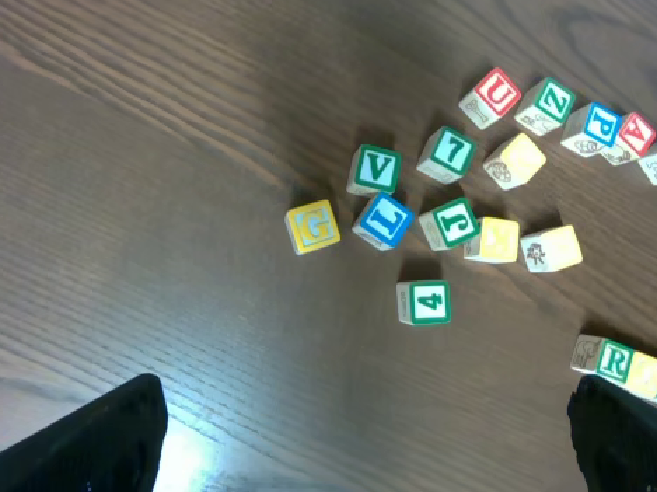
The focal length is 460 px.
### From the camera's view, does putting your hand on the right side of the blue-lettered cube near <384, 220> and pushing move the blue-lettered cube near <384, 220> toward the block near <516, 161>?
no

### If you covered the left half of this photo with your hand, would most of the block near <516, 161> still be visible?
yes

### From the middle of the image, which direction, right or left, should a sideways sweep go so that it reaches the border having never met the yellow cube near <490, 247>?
left

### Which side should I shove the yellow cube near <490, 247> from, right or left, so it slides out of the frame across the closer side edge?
left

